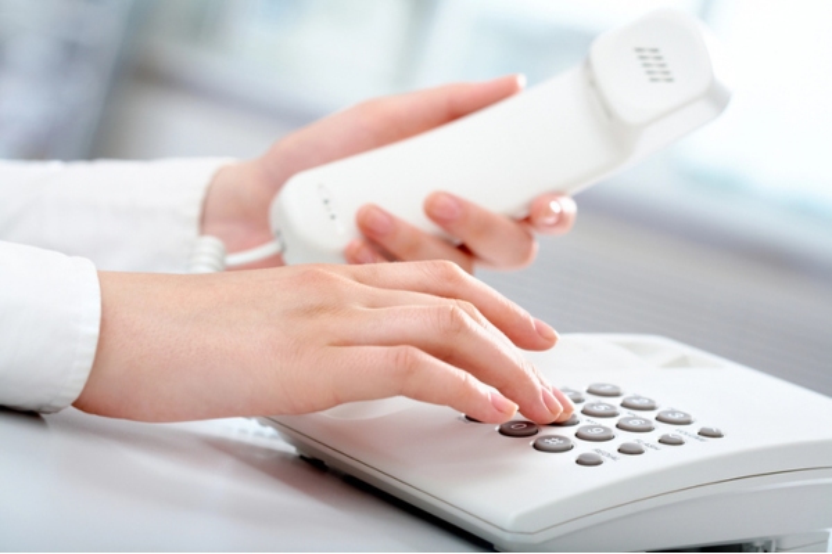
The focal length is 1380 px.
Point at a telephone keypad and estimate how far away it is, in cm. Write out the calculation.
Position in the image: (608, 431)
Edges: (472, 420), (721, 431)
Apparent size = sqrt((721 - 472)^2 + (431 - 420)^2) = 249 px
Actual size ≈ 9.0 cm
Distance from the camera = focal length * actual size / apparent size = 1380 * 9.0 / 249 = 49.9 cm
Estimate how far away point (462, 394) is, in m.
0.471
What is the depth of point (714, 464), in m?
0.463
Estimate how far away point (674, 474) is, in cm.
45.7
